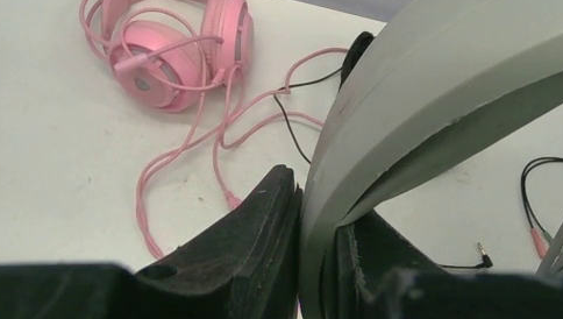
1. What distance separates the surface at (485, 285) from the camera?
I'd estimate 3.3 centimeters.
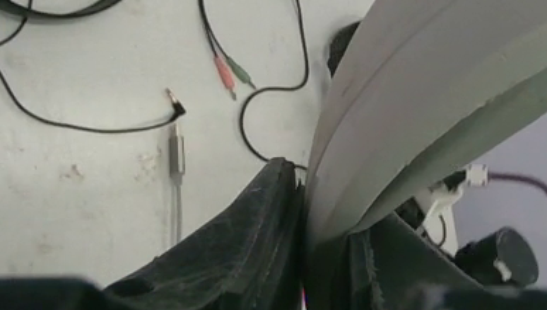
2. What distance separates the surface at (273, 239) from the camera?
I'd estimate 9.8 centimeters.
